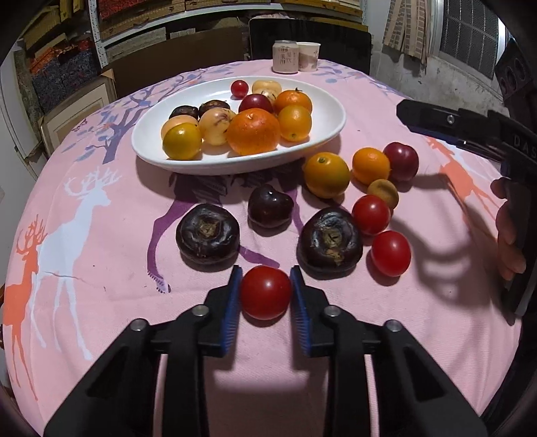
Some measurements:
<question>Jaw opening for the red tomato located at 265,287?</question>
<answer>0.027 metres or so.</answer>
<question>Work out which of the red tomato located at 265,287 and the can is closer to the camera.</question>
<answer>The red tomato is closest.</answer>
